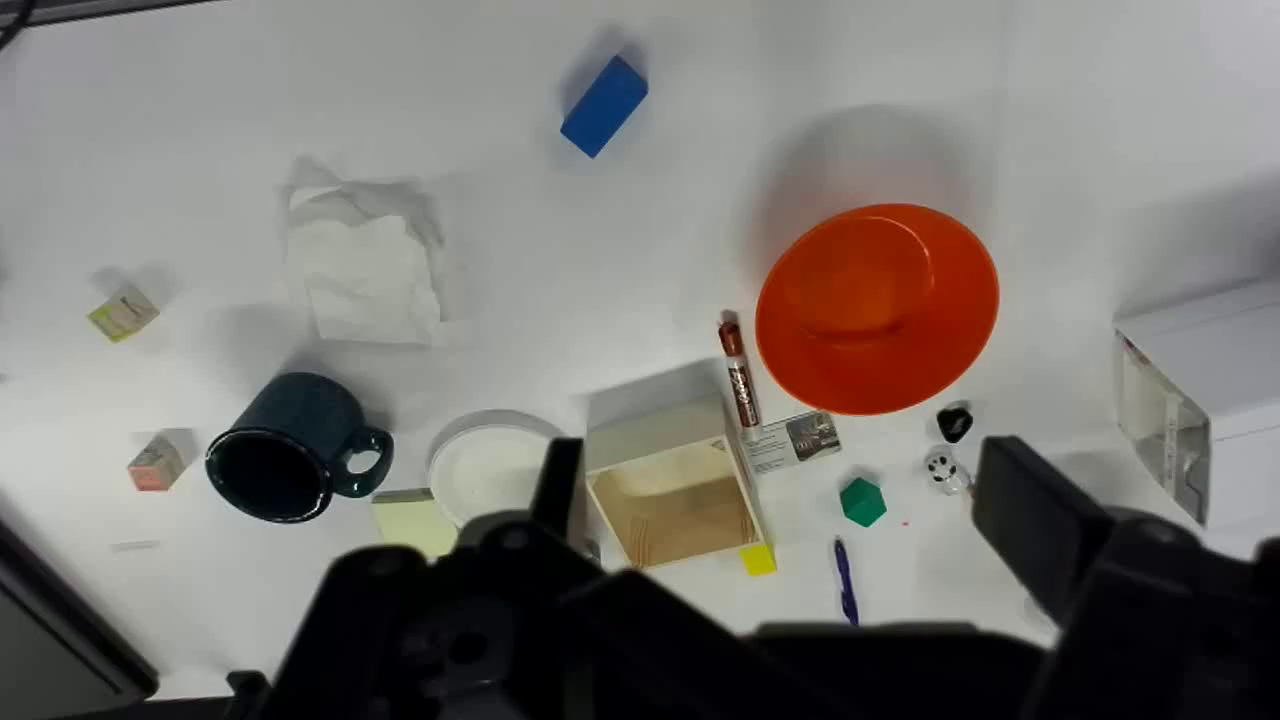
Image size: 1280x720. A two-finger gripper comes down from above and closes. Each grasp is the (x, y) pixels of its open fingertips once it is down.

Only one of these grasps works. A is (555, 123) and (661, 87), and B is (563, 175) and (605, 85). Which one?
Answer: A

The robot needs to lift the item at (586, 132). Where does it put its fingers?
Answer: [[576, 76], [635, 127]]

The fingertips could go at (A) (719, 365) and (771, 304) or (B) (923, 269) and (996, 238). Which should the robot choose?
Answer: B

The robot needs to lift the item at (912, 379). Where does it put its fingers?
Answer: [[738, 326], [826, 296]]

